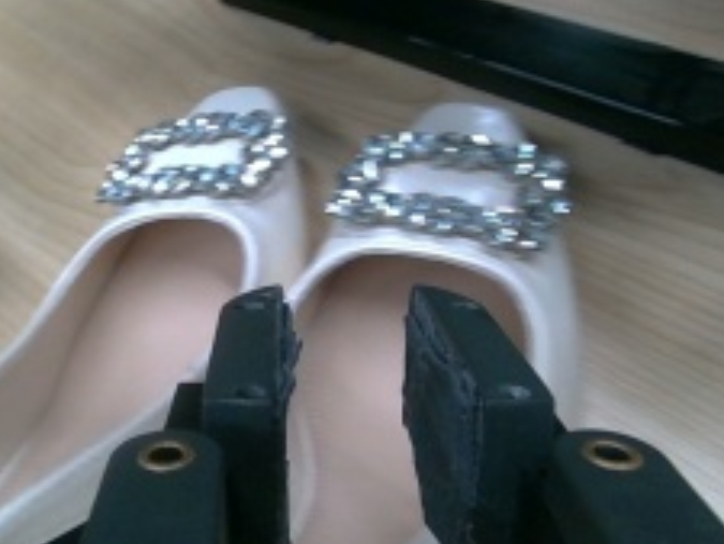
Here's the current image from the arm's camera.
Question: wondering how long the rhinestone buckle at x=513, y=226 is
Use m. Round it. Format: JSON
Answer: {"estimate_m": 0.06}

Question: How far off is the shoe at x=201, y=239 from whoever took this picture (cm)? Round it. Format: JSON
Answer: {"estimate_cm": 23}

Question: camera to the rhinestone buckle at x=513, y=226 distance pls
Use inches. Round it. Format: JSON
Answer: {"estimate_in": 7}

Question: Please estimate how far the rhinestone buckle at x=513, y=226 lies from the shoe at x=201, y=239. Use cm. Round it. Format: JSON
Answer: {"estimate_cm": 11}

